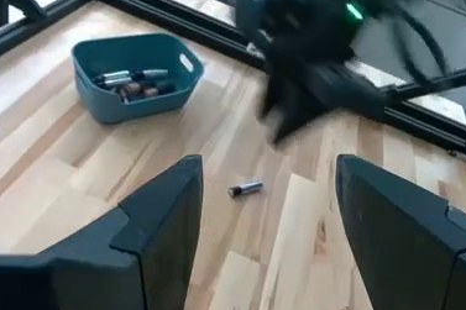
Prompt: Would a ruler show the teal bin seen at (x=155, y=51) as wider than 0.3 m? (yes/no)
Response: no

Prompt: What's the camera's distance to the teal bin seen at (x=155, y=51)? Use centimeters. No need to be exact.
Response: 57 cm

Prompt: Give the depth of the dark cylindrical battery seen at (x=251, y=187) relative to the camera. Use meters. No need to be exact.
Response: 0.48 m

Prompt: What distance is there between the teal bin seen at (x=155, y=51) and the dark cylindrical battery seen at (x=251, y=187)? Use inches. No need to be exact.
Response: 9 in

